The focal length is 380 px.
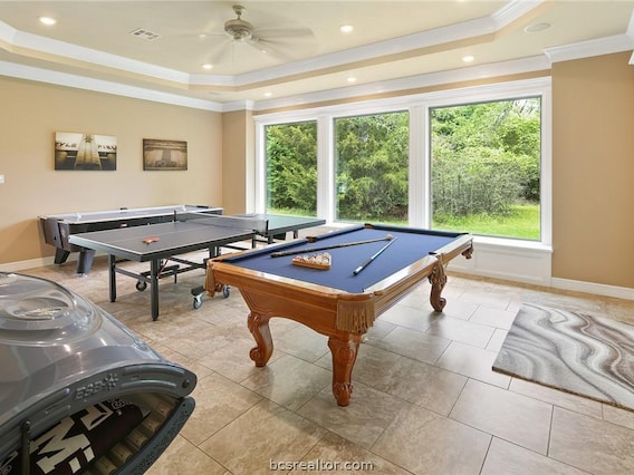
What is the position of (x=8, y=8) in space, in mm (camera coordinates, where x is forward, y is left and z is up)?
(3988, 3239, 2407)

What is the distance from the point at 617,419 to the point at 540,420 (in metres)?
0.45

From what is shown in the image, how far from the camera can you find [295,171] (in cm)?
776

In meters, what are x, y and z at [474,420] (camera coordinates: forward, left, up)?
(2.15, -0.91, -1.05)

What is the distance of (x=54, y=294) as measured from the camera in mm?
897

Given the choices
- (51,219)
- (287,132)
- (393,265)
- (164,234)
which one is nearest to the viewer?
(393,265)

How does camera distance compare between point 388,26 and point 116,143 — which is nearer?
point 388,26

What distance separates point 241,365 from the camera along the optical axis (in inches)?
111

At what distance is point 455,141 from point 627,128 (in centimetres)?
207

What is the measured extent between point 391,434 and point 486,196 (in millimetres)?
4411

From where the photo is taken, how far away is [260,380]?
8.51 ft

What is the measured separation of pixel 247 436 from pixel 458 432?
1152mm

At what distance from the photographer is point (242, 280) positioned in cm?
240

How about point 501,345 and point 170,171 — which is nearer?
point 501,345

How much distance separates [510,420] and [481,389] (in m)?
0.32

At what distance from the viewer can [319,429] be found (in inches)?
82.0

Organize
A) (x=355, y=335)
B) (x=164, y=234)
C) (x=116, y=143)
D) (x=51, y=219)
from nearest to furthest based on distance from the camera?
(x=355, y=335) → (x=164, y=234) → (x=51, y=219) → (x=116, y=143)

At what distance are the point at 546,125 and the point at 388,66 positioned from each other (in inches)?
86.3

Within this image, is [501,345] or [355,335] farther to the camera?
[501,345]

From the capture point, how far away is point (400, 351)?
3.02 meters

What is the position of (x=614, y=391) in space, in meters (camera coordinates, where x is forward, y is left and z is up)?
(2.41, -1.92, -1.00)

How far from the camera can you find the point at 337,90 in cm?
667

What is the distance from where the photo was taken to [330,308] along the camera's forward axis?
2.01 metres
